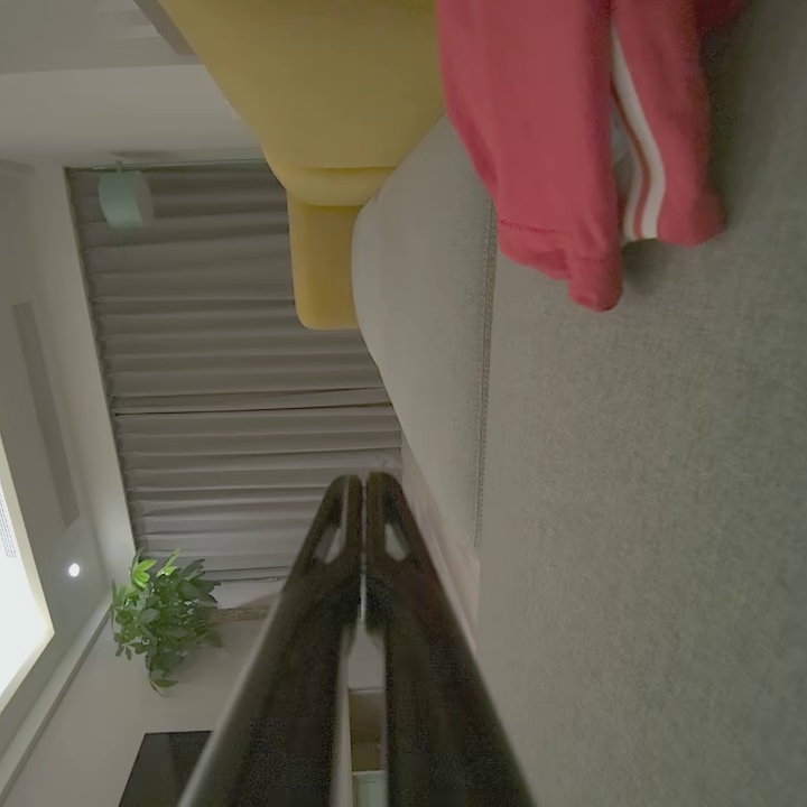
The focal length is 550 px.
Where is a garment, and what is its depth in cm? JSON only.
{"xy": [564, 68], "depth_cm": 15.7}
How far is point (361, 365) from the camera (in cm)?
381.4
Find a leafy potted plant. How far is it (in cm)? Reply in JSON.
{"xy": [165, 603], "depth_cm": 351.1}
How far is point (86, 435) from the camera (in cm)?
382.9
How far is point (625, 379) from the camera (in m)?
0.198
